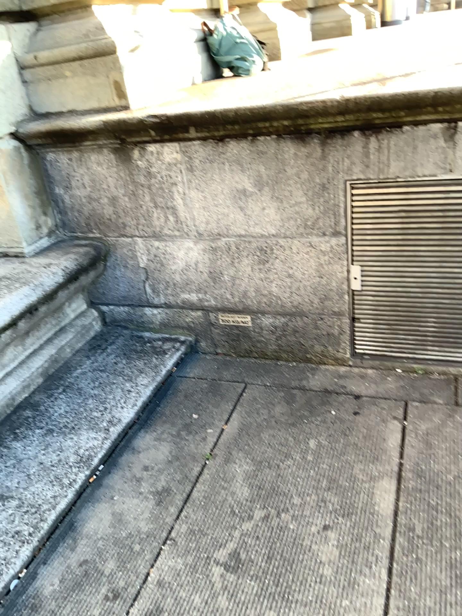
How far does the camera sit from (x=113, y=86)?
7.67 ft

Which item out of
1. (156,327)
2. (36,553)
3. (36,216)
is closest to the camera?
(36,553)

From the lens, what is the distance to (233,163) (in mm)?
2256

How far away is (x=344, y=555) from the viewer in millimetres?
1641

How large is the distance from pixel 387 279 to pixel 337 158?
1.88 feet

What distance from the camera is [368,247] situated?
221 centimetres

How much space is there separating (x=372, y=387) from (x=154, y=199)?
1.38 m

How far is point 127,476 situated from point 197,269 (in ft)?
3.44

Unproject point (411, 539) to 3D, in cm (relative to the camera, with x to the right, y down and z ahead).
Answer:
(59, 77, 166)

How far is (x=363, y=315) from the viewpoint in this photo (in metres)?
2.37

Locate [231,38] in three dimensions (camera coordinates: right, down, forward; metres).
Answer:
(0.01, -1.54, 2.98)

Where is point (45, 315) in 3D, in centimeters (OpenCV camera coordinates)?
(-84, 6, 232)

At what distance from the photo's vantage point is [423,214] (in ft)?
6.74

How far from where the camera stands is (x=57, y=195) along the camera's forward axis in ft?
8.85

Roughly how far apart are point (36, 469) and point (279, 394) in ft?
3.66

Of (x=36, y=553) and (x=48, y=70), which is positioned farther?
(x=48, y=70)

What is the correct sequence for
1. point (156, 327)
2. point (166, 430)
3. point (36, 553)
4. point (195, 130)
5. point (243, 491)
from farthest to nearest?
point (156, 327) > point (166, 430) > point (195, 130) > point (243, 491) > point (36, 553)

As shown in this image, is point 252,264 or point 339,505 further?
point 252,264

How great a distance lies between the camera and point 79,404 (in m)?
2.39

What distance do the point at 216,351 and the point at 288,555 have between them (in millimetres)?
1272

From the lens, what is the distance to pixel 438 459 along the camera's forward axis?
195 cm

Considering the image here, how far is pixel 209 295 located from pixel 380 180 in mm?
1037

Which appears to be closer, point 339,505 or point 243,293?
point 339,505
